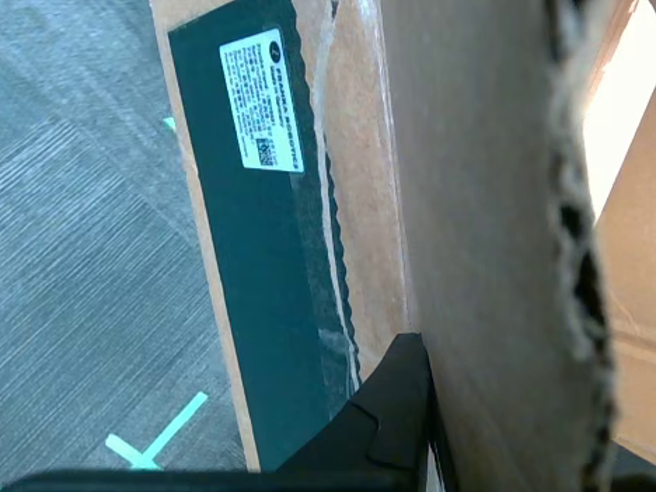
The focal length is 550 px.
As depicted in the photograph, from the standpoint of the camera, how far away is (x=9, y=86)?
25.7cm

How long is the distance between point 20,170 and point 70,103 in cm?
4.0

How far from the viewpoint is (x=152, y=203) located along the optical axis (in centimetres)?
29.3

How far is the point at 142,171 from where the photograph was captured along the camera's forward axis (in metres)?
0.291

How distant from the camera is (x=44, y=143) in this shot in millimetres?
264

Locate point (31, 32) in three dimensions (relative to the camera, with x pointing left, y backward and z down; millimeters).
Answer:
(133, -263, -96)

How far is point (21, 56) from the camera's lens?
260 millimetres

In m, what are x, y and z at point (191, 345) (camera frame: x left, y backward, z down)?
(0.072, -0.296, 0.053)

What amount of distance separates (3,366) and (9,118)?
10.8 cm

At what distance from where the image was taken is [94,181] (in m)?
0.277

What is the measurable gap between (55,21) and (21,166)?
2.76 inches

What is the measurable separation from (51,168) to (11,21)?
0.215 ft

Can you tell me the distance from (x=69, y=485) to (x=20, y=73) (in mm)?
271

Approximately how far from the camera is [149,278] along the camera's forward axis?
0.947ft

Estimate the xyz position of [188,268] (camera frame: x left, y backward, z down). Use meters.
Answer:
(0.073, -0.299, 0.012)

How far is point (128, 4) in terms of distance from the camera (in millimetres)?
288

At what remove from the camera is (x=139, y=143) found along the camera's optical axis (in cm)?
29.1
